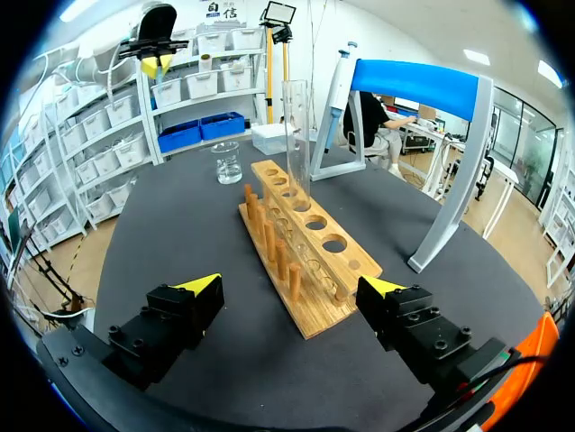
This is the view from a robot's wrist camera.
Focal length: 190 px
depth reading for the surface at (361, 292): 4.0 inches
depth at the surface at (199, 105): 69.8 inches
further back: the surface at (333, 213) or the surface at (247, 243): The surface at (333, 213)
